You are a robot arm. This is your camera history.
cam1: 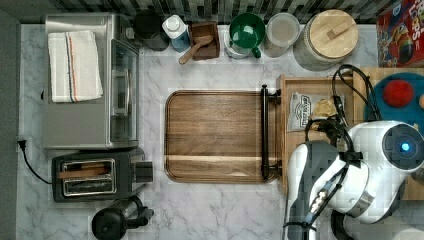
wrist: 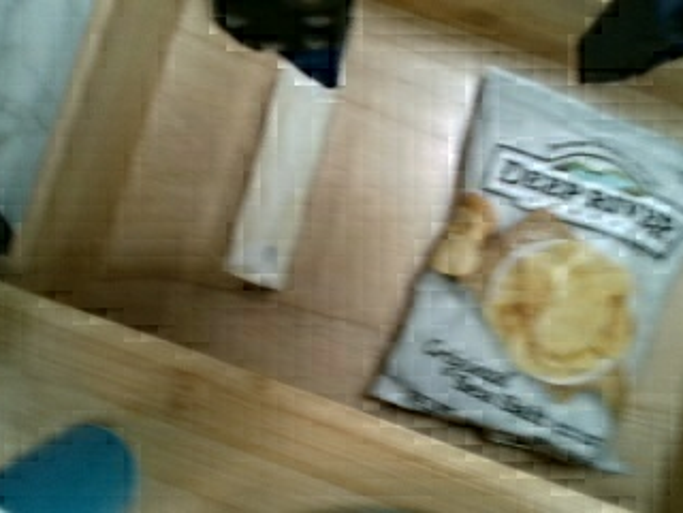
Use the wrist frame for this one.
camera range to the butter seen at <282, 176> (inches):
13.2
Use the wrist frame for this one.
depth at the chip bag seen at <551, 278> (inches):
12.8
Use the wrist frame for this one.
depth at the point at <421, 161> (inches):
14.5
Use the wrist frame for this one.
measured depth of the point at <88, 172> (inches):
12.6
